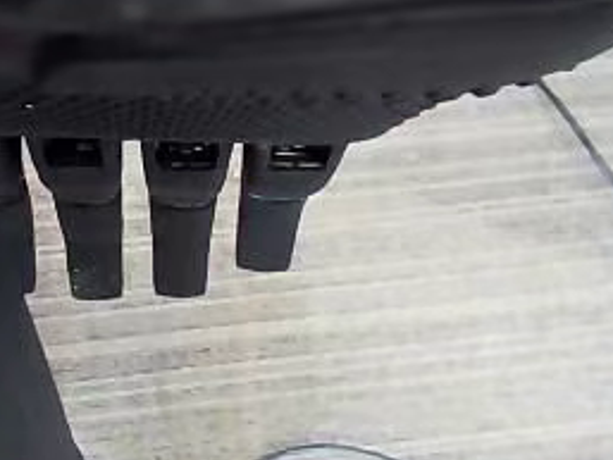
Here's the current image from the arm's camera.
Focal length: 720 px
The distance from the camera to the spot at pixel <449, 280> exceeds that to the spot at pixel <373, 96> by 0.629 m.
The distance between the camera and the spot at pixel <406, 420> comes out to 0.691 m.
The distance separating the spot at pixel <406, 420> and the spot at pixel <75, 313> is roughly 0.321 m.
The spot at pixel <351, 91> is at a depth of 0.085 m.
The spot at pixel <447, 401> lies at roughly 0.702 m from the camera.
For the spot at pixel <494, 246> versus the spot at pixel <75, 313>, the deeper object is the spot at pixel <494, 246>.
The direct distance between the spot at pixel <373, 96> and the spot at pixel <351, 91> works out to 0.003 m.
